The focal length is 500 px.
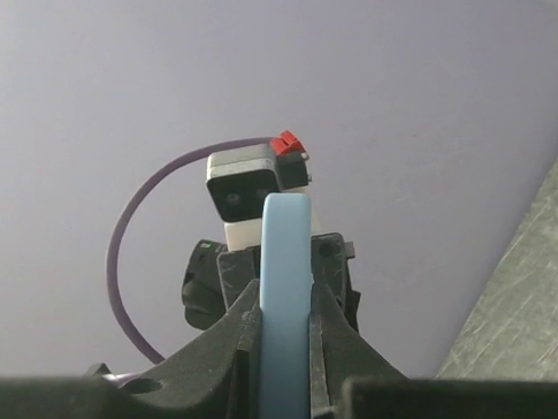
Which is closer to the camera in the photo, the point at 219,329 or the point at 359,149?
the point at 219,329

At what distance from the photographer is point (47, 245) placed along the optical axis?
2.654 feet

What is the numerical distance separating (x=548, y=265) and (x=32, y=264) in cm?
75.8

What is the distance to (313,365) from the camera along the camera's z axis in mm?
84

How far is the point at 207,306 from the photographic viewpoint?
1.252 ft

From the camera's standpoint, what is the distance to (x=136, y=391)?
68mm

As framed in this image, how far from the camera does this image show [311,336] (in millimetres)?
98

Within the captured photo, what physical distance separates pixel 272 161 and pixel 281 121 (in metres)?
0.501

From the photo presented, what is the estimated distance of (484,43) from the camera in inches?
29.96

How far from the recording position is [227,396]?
0.072m

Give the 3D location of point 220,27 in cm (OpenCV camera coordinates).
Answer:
(-8.8, -27.8, 78.0)

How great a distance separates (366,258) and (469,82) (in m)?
0.318

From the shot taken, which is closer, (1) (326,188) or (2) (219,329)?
(2) (219,329)

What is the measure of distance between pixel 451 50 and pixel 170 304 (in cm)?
59.2

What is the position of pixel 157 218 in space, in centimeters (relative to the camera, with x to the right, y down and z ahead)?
(-18.9, 1.4, 79.3)

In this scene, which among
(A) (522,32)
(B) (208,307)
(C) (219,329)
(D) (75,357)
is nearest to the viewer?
(C) (219,329)

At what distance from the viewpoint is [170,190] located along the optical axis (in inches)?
31.13

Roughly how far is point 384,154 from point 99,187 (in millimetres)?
449

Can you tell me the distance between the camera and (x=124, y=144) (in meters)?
0.797

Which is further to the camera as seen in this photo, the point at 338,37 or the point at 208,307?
the point at 338,37

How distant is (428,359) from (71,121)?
0.679 metres

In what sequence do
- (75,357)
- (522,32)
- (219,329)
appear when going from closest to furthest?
(219,329), (522,32), (75,357)

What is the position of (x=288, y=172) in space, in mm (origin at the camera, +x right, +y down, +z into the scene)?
(6, -22, 305)
